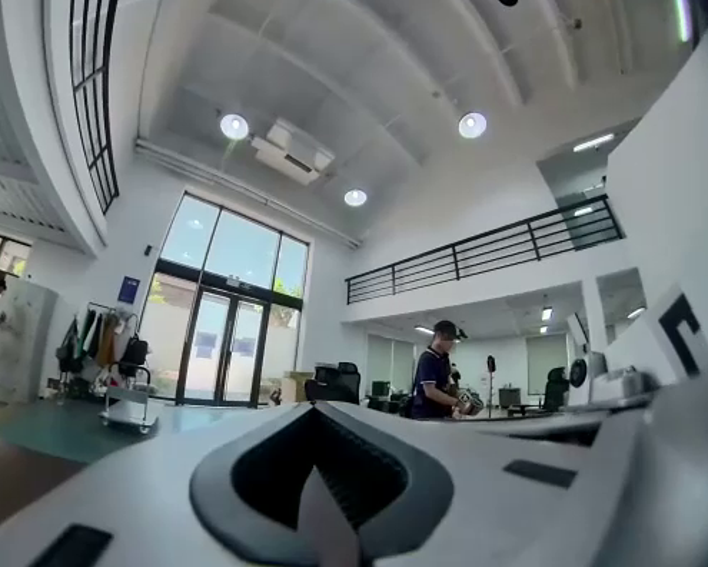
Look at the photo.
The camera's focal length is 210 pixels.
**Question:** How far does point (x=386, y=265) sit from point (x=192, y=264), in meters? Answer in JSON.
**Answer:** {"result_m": 4.754}

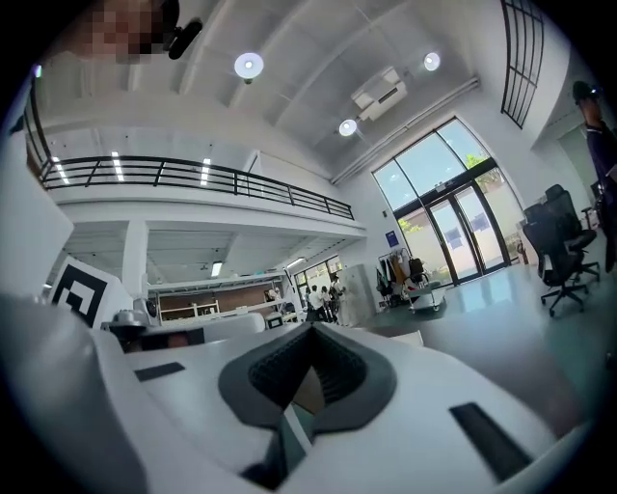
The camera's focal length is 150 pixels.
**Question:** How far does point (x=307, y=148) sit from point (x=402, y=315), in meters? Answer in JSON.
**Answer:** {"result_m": 6.214}

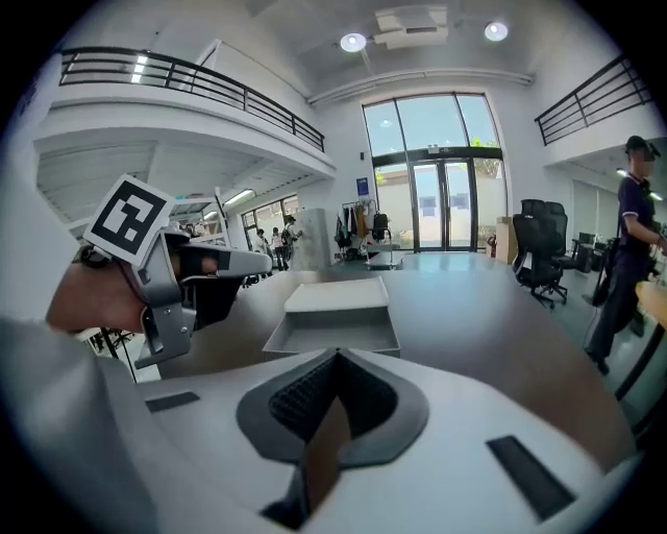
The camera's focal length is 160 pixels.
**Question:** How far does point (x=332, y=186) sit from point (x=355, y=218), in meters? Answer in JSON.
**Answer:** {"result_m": 1.313}

